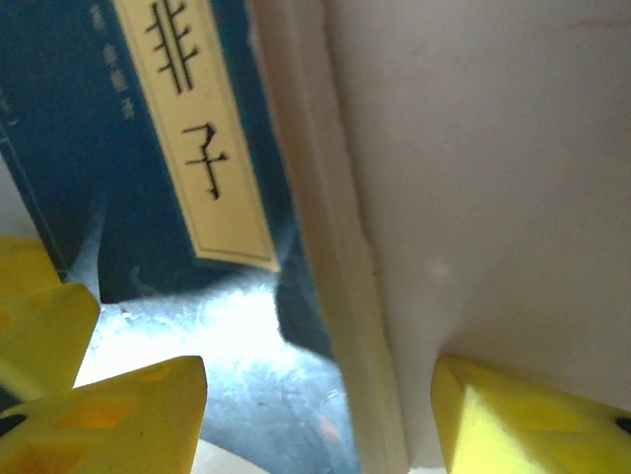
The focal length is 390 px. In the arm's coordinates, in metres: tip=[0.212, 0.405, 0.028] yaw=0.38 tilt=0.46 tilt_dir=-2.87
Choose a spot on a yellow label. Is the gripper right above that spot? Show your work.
Yellow label: at (174, 44)
Spot straight below the gripper: (325, 366)
Gap right in the picture ~ -0.032 m
Gap up in the picture ~ 0.073 m
Picture right, in the arm's axes = (cos(yaw), sin(yaw)) = (cos(0.38), sin(0.38)) = (0.929, 0.371)
Picture up, in the arm's axes = (-sin(yaw), cos(yaw)) = (-0.371, 0.929)
Move = gap right * picture right + gap up * picture up = -0.032 * (0.929, 0.371) + 0.073 * (-0.371, 0.929) = (-0.057, 0.056) m
Target = tip + move = (0.212, 0.405) + (-0.057, 0.056) = (0.155, 0.461) m
Length of the move = sqrt((-0.057)**2 + 0.056**2) = 0.080 m
Lined up (within 0.02 m)? 0.080 >= 0.02, so no
